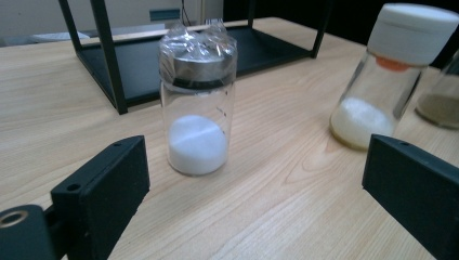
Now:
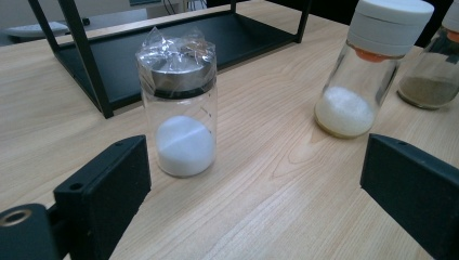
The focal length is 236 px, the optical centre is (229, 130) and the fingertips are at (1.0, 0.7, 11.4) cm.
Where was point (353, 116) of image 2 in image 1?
[371, 127]
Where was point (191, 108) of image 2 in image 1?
[207, 104]
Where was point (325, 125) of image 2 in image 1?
[341, 135]
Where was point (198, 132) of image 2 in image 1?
[212, 131]
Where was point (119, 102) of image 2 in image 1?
[135, 99]
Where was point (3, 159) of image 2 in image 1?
[16, 145]
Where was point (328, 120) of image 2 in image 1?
[344, 130]
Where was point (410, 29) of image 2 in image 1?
[435, 38]
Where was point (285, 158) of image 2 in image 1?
[299, 165]
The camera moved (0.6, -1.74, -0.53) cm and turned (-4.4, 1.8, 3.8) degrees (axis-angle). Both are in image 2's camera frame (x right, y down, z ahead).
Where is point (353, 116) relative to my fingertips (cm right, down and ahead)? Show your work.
Match in image 1: (371, 127)
Lens distortion: small
Without the rotation = (371, 127) rotated by (4.4, -1.8, -3.8) degrees = (361, 100)
Disparity in y = 100 − 116 = -16 px
Pixels from centre = 100 − 130 = -30 px
Depth = (focal length × move down − pixels from centre × move ahead) / disparity = (236 × (-1.74) − (-30) × (-0.53)) / (-16) = (-410.64 − 15.9) / (-16) = -426.54 / (-16) = 26.7 cm
Right of the camera = (x − centre x) × depth / focal length = (353 − 229) × 26.7 / 236 = 14.0 cm
Down from the camera = (y − centre y) × depth / focal length = (116 − 130) × 26.7 / 236 = -1.6 cm
From the fingertips = (right, down, depth) − fingertips = (14.0, -1.6, 26.7) − (1.0, 0.7, 11.4) = (13.0, -2.3, 15.3) cm
Would the fingertips close on that exact spot? no
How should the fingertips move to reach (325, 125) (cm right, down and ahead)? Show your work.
Match in image 1: (341, 135)
Lens distortion: small
Without the rotation = (341, 135) rotated by (4.4, -1.8, -3.8) degrees = (332, 110)
Disparity in y = 110 − 125 = -15 px
Pixels from centre = 110 − 130 = -20 px
Depth = (focal length × move down − pixels from centre × move ahead) / disparity = (236 × (-1.74) − (-20) × (-0.53)) / (-15) = (-410.64 − 10.6) / (-15) = -421.24 / (-15) = 28.1 cm
Right of the camera = (x − centre x) × depth / focal length = (325 − 229) × 28.1 / 236 = 11.4 cm
Down from the camera = (y − centre y) × depth / focal length = (125 − 130) × 28.1 / 236 = -0.6 cm
From the fingertips = (right, down, depth) − fingertips = (11.4, -0.6, 28.1) − (1.0, 0.7, 11.4) = (10.4, -1.3, 16.7) cm
Would the fingertips close on that exact spot? no
